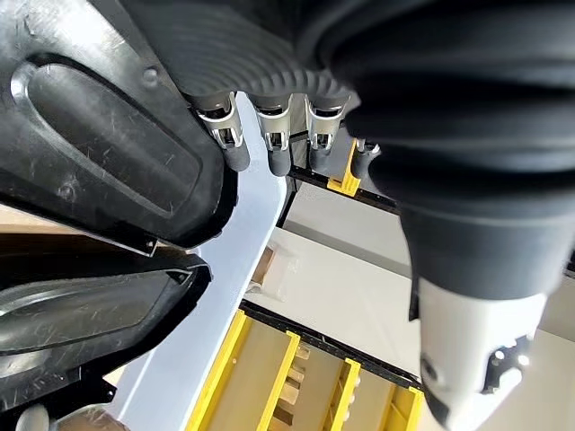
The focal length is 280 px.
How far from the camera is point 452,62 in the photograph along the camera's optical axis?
0.164ft

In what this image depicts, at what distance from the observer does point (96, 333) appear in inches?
11.75

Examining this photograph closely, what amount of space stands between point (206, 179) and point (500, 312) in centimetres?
35.4

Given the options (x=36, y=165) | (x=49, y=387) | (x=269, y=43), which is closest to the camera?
(x=269, y=43)

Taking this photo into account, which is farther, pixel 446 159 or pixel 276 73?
pixel 276 73

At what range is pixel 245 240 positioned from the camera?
456 mm

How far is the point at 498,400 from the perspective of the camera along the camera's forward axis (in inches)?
3.64

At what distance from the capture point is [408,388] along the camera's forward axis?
122.4 cm

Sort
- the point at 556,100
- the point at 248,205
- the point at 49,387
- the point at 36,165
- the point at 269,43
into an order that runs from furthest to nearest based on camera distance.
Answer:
the point at 248,205
the point at 49,387
the point at 36,165
the point at 269,43
the point at 556,100

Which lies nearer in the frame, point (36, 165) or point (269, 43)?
point (269, 43)

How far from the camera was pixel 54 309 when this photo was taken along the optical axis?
243mm

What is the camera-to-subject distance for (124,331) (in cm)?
33.3

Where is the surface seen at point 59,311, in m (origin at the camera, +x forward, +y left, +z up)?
(0.246, 0.205, -0.069)

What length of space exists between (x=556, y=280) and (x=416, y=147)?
49 millimetres

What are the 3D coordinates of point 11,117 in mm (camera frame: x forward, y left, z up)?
(177, 180, 73)

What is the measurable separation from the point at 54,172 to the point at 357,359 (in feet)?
4.287

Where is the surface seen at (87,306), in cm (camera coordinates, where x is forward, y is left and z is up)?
(27.1, 19.8, -7.2)

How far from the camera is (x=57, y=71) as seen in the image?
0.624 ft

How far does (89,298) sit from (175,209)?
0.418 feet

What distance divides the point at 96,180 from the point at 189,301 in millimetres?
217

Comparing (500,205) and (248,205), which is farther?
(248,205)

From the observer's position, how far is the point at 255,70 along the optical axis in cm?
8.4

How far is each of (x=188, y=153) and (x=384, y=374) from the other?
1.299m
